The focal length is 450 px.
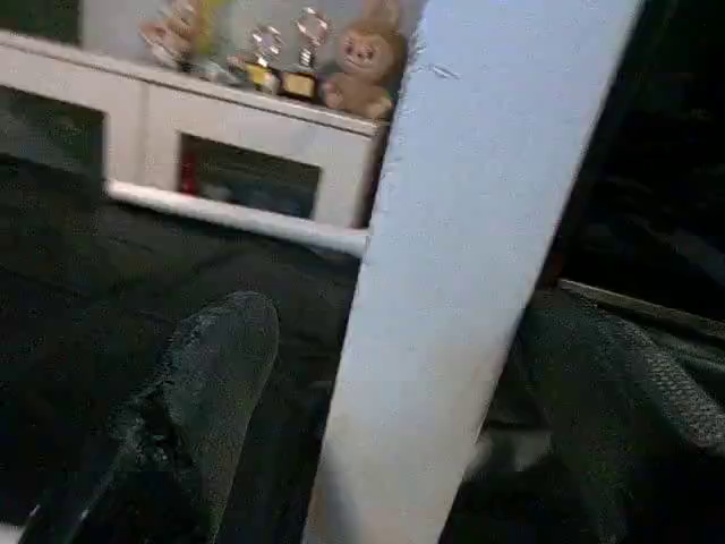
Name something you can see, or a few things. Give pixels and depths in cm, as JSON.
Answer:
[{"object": "slanted leg", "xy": [476, 227], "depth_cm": 8.7}]

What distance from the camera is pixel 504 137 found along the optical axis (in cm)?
8.3

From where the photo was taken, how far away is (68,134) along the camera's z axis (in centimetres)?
66.9

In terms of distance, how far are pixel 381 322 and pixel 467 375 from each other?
22 millimetres

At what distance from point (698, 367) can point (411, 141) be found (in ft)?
2.454

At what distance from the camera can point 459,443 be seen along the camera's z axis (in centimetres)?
10.2

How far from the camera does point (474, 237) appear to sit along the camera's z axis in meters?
0.088

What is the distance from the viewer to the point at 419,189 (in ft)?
0.283

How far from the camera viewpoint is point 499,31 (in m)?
0.077

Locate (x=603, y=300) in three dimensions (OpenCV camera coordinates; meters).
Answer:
(0.468, 0.048, 0.870)

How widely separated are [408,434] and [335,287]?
0.427 m

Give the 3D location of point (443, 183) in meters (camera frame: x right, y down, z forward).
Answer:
(0.015, -0.018, 0.086)

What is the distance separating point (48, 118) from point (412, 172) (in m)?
0.786

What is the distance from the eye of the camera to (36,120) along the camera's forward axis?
66.8 cm

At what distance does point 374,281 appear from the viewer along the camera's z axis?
91 mm
